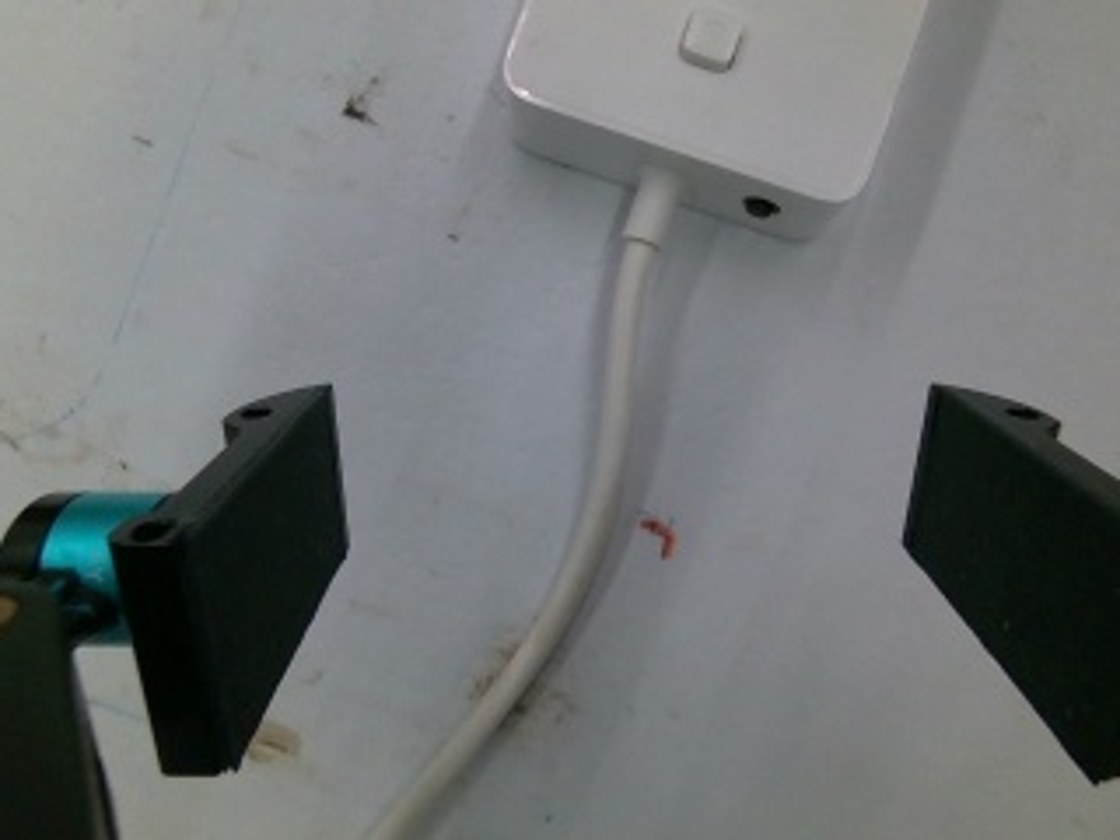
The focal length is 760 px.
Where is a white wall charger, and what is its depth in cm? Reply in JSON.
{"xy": [733, 92], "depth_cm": 16.9}
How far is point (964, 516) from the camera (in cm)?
9.7
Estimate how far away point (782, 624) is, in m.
0.192
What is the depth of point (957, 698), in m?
0.190
